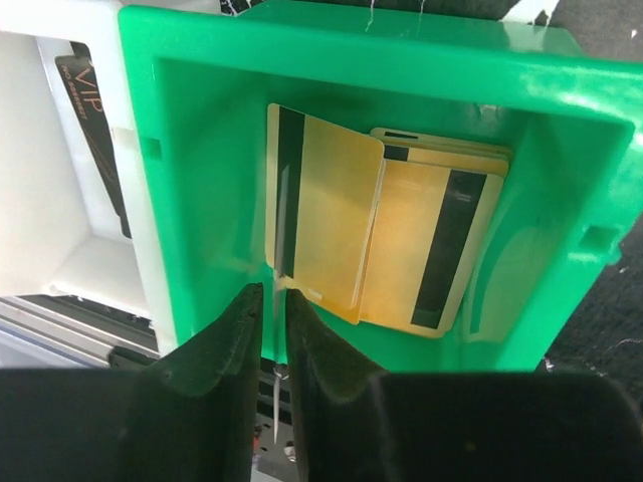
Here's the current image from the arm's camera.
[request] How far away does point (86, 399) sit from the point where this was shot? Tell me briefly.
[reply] Depth: 3.0 centimetres.
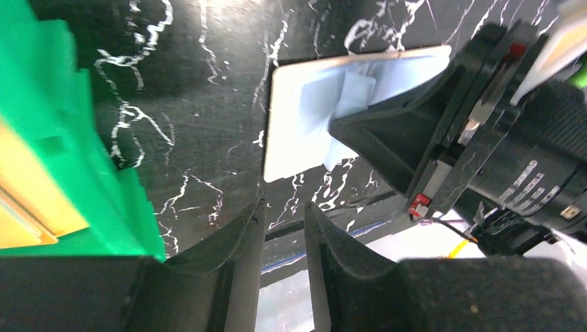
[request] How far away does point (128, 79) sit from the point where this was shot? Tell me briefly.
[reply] Depth: 15.2 centimetres.
